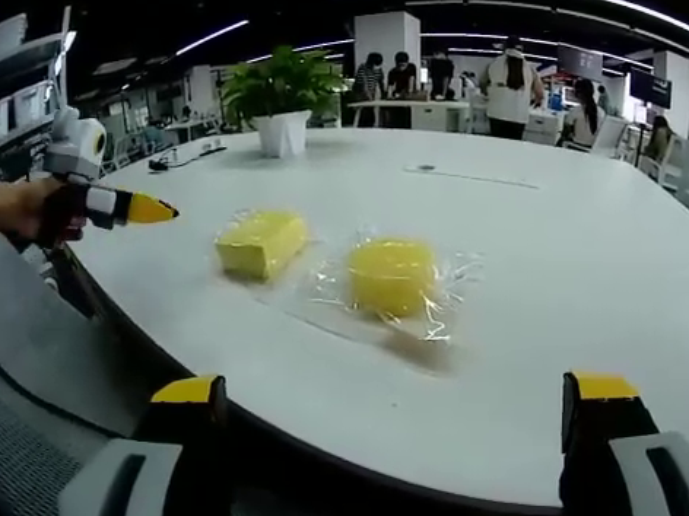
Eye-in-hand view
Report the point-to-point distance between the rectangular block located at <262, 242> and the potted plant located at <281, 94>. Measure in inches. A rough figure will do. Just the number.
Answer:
24
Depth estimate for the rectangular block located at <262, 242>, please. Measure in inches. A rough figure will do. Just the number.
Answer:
12
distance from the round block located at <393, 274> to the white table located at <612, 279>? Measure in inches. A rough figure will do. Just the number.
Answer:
10
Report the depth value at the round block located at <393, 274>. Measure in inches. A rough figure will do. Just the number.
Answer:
10
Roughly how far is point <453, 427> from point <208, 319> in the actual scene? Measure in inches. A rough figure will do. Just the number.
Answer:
9
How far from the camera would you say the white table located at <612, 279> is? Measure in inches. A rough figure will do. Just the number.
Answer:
10
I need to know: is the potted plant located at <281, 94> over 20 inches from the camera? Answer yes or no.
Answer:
yes
